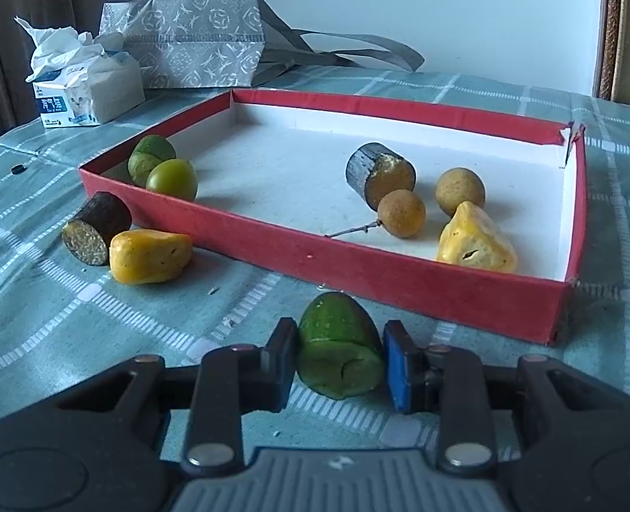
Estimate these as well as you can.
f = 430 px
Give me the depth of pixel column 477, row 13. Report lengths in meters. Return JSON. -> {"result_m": 0.588}
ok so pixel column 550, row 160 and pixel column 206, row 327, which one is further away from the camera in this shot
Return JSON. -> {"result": "pixel column 550, row 160"}
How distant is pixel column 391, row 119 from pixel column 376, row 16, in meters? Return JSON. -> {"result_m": 0.446}
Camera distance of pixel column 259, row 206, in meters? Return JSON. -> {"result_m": 0.282}
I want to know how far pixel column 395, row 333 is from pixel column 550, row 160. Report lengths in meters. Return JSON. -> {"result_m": 0.244}
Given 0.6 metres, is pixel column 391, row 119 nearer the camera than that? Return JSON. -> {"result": true}
